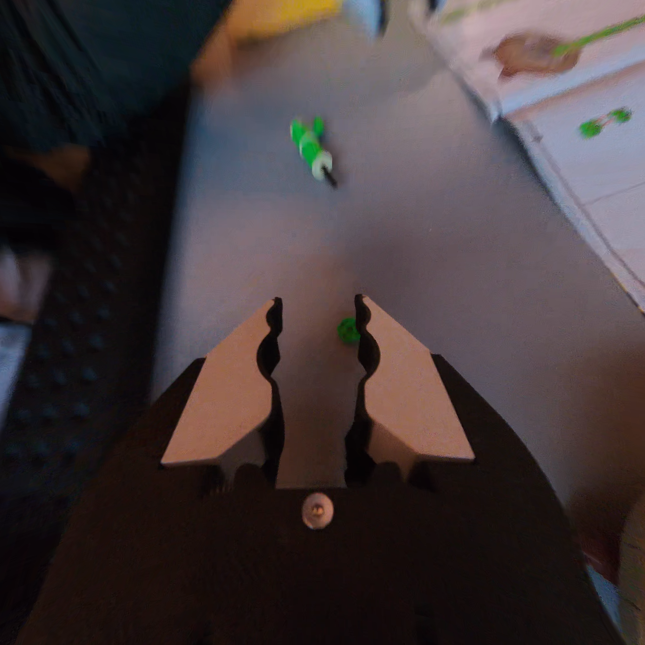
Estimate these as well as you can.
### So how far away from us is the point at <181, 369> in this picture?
Roughly 18.9 centimetres

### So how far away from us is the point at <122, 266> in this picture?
Roughly 20.3 centimetres

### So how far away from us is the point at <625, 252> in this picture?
Roughly 15.9 centimetres

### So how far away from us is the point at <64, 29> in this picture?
Roughly 19.7 centimetres

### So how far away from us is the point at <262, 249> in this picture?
Roughly 21.2 centimetres

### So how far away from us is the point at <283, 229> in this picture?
Roughly 21.4 centimetres

